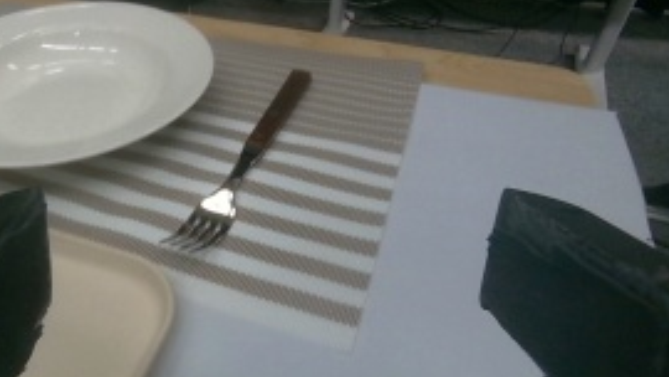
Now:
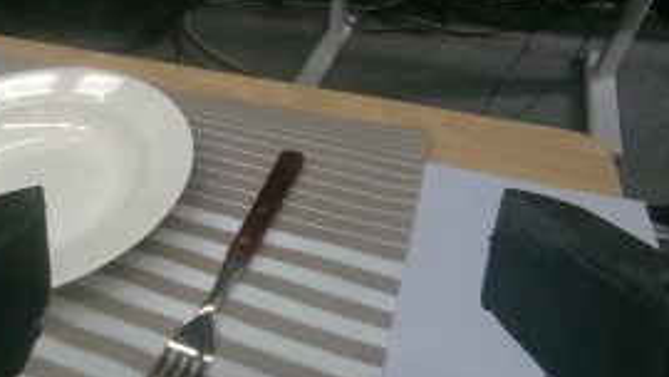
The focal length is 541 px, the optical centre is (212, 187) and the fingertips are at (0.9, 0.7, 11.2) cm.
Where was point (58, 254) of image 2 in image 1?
[90, 141]
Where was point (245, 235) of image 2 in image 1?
[259, 132]
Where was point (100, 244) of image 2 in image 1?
[128, 132]
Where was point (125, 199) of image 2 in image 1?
[150, 104]
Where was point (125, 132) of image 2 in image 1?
[151, 54]
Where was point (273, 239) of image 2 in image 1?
[285, 138]
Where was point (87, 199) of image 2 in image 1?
[117, 106]
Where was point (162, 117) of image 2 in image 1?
[185, 42]
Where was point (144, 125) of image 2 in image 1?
[169, 48]
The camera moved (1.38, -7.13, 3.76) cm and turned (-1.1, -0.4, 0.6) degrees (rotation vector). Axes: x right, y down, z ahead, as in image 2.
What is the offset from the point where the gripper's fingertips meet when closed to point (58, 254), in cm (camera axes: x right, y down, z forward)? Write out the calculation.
Same point in image 1: (90, 141)
Lens distortion: small
Corrected for the turn = (90, 141) rotated by (1.1, 0.4, -0.6) degrees = (93, 132)
Parallax in y = 132 - 254 = -122 px
Pixels from centre = 132 - 187 = -55 px
Depth = (focal length * move down - pixels from centre * move ahead) / parallax = (541 * (-7.13) - (-55) * 3.76) / (-122) = (-3857.33 - (-206.8)) / (-122) = -3650.53 / (-122) = 29.9 cm
Right of the camera = (x - centre x) * depth / focal length = (58 - 212) * 29.9 / 541 = -8.5 cm
Down from the camera = (y - centre y) * depth / focal length = (254 - 187) * 29.9 / 541 = 3.7 cm
From the fingertips = (right, down, depth) - fingertips = (-8.5, 3.7, 29.9) - (0.9, 0.7, 11.2) = (-9.4, 3.0, 18.7) cm
Between the fingers? no
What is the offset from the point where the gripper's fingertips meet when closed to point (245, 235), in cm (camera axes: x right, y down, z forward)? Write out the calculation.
Same point in image 1: (259, 132)
Lens distortion: small
Corrected for the turn = (259, 132) rotated by (1.1, 0.4, -0.6) degrees = (262, 121)
Parallax in y = 121 - 235 = -114 px
Pixels from centre = 121 - 187 = -66 px
Depth = (focal length * move down - pixels from centre * move ahead) / parallax = (541 * (-7.13) - (-66) * 3.76) / (-114) = (-3857.33 - (-248.16)) / (-114) = -3609.17 / (-114) = 31.7 cm
Right of the camera = (x - centre x) * depth / focal length = (245 - 212) * 31.7 / 541 = 1.9 cm
Down from the camera = (y - centre y) * depth / focal length = (235 - 187) * 31.7 / 541 = 2.8 cm
From the fingertips = (right, down, depth) - fingertips = (1.9, 2.8, 31.7) - (0.9, 0.7, 11.2) = (1.0, 2.1, 20.5) cm
Between the fingers? no
